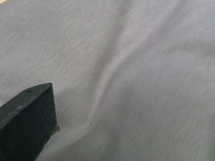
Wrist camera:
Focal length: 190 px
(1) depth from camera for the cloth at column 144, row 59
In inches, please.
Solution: 6 in
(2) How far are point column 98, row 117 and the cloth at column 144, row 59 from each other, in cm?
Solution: 6 cm
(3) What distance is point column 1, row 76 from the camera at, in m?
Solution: 0.16 m
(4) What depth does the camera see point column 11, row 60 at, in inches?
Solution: 7 in
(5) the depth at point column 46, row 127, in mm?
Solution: 86 mm
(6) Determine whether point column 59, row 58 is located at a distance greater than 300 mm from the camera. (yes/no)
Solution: no
